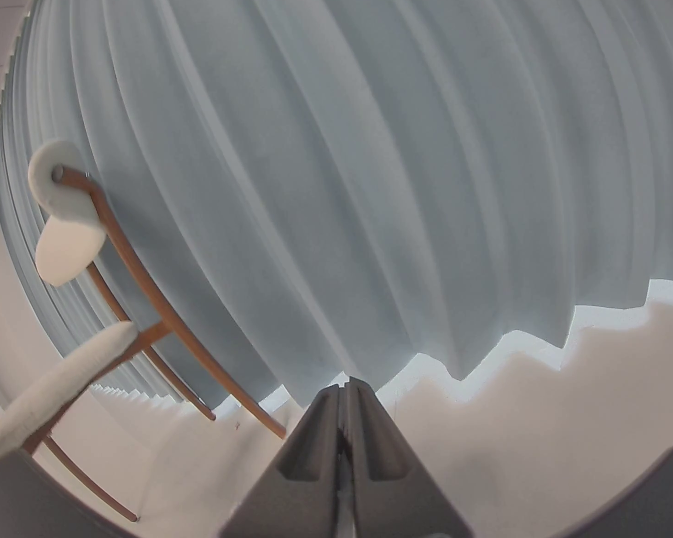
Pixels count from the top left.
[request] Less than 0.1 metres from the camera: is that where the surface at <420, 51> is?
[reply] no
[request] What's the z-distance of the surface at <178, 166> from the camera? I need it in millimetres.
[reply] The depth is 399 millimetres.
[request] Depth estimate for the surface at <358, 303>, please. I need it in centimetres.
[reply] 45 centimetres or so.
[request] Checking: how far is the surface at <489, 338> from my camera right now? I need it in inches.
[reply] About 17 inches from the camera.
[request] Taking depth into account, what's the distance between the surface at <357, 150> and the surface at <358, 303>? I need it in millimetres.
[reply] 272 millimetres or so.
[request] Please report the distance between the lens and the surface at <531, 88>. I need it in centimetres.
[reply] Roughly 21 centimetres from the viewpoint.
